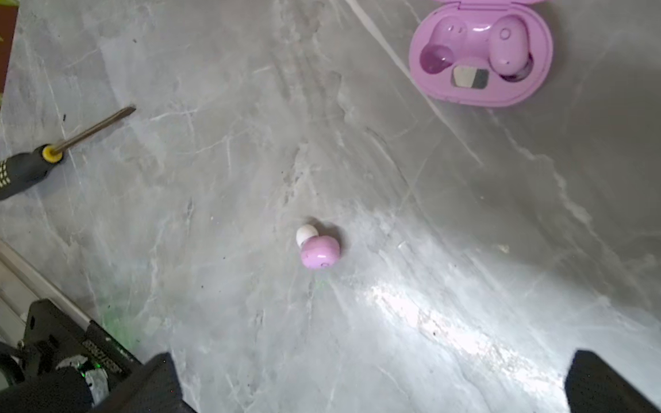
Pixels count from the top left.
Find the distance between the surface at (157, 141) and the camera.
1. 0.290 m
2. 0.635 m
1
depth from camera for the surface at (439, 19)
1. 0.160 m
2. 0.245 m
1
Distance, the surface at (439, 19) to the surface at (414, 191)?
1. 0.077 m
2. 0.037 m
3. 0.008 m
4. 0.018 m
1
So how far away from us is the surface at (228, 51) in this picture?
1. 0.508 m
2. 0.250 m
2
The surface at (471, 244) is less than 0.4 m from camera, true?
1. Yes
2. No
1
